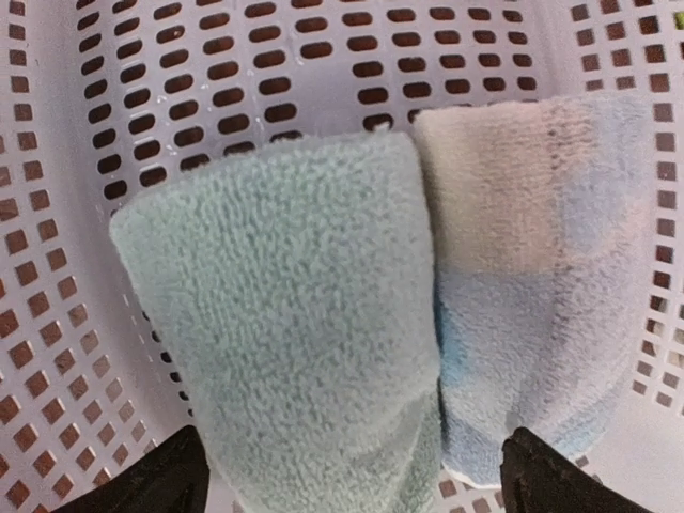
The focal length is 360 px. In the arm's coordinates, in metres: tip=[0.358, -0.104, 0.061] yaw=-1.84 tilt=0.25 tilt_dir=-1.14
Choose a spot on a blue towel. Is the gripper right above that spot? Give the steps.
Blue towel: at (540, 189)
Going straight down, the gripper lands at: (355, 453)
Error right in the picture ~ 0.037 m
Error up in the picture ~ 0.073 m
Picture right, in the arm's axes = (cos(yaw), sin(yaw)) = (cos(-1.84), sin(-1.84)) = (-0.266, -0.964)
Picture up, in the arm's axes = (-sin(yaw), cos(yaw)) = (0.964, -0.266)
Move = error right * picture right + error up * picture up = 0.037 * (-0.266, -0.964) + 0.073 * (0.964, -0.266) = (0.061, -0.055) m
New position = tip + move = (0.358, -0.104) + (0.061, -0.055) = (0.419, -0.159) m
Length of the move = sqrt(0.061**2 + (-0.055)**2) = 0.082 m
Lined up (within 0.02 m)? 0.082 >= 0.02, so no
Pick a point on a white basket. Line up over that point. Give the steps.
White basket: at (124, 93)
Going straight down, the gripper lands at: (355, 453)
Error right in the picture ~ -0.073 m
Error up in the picture ~ 0.109 m
Picture right, in the arm's axes = (cos(yaw), sin(yaw)) = (cos(-1.84), sin(-1.84)) = (-0.266, -0.964)
Picture up, in the arm's axes = (-sin(yaw), cos(yaw)) = (0.964, -0.266)
Move = error right * picture right + error up * picture up = -0.073 * (-0.266, -0.964) + 0.109 * (0.964, -0.266) = (0.124, 0.041) m
New position = tip + move = (0.358, -0.104) + (0.124, 0.041) = (0.482, -0.063) m
Length of the move = sqrt(0.124**2 + 0.041**2) = 0.131 m
Lined up to begin with (within 0.02 m)? 0.131 >= 0.02, so no
